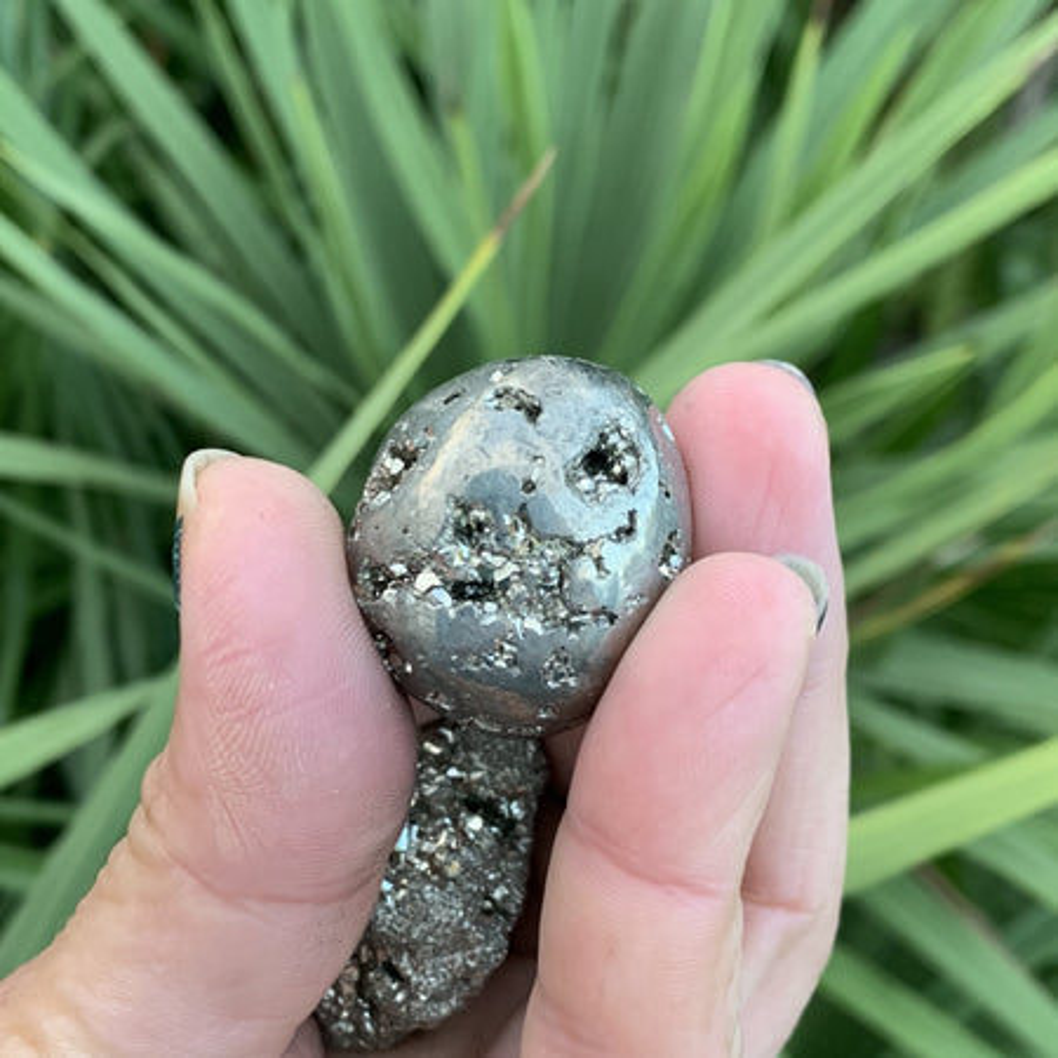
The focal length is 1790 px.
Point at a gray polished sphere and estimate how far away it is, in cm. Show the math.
Location: (518, 541)
Endpoints: (447, 711), (588, 363)
Size in the image = √((588 - 447)² + (711 - 363)²) = 375 px
Actual size ≈ 3.3 cm
Depth = focal length · actual size / size in the image = 1790 · 3.3 / 375 = 15.8 cm
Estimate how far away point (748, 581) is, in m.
0.15
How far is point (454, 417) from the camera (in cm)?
16.0
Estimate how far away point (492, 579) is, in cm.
15.6
